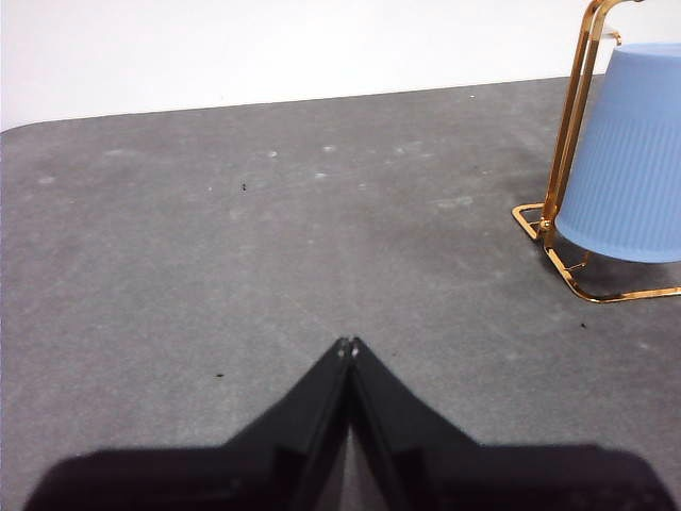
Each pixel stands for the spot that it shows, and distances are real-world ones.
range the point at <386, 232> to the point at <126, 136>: 15.8 inches.
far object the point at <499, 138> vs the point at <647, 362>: The point at <499, 138>.
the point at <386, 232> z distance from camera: 15.5 inches.
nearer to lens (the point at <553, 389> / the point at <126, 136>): The point at <553, 389>.
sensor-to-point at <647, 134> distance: 9.8 inches.
